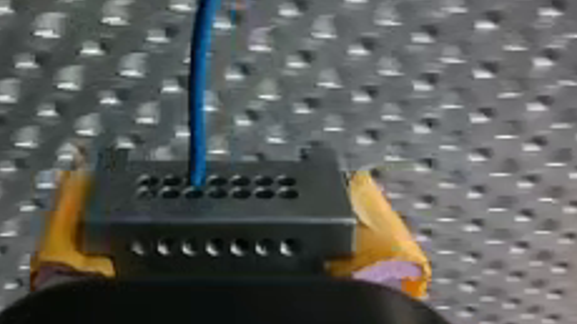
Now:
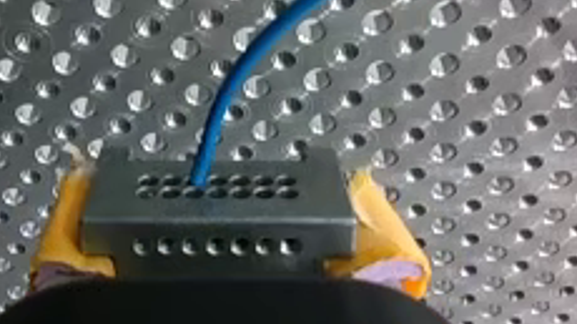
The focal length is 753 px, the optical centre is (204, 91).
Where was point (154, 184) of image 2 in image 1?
on the gripper
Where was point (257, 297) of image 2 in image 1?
on the gripper
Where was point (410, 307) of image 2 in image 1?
on the gripper
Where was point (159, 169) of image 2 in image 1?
on the gripper
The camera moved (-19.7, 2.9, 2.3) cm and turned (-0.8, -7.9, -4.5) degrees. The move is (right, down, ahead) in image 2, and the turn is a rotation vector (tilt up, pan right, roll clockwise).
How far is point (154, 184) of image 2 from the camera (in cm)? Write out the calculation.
Match in image 1: it moves with the camera, so can't triangulate
Estimated depth ≈ 12.1 cm
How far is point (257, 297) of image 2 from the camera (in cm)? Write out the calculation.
Match in image 1: it moves with the camera, so can't triangulate
Estimated depth ≈ 8.2 cm
